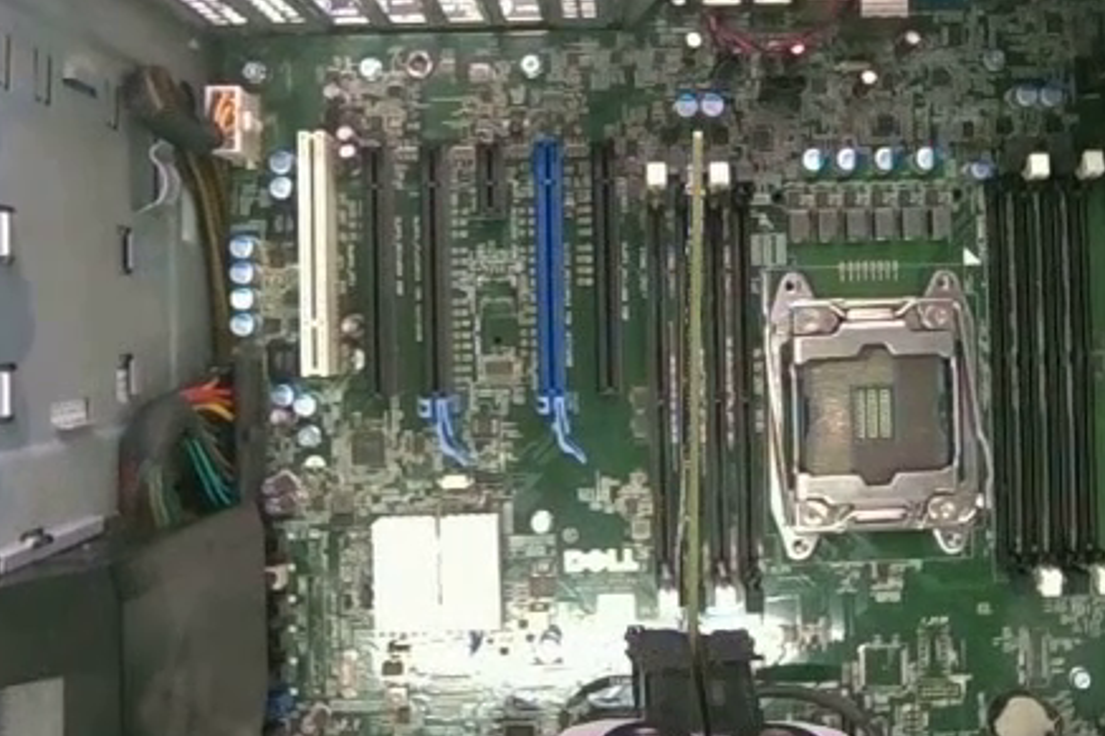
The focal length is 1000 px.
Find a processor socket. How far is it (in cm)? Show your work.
Pixel: (878, 446)
Edges: (875, 299), (881, 530)
Apparent size = sqrt((881 - 875)^2 + (530 - 299)^2) = 231 px
Actual size: about 8.3 cm
Distance = focal length * actual size / apparent size = 1000 * 8.3 / 231 = 35.9 cm
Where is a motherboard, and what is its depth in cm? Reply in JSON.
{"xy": [562, 279], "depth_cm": 36.0}
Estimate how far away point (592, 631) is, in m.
0.358
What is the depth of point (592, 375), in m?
0.361
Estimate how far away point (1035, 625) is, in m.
0.363
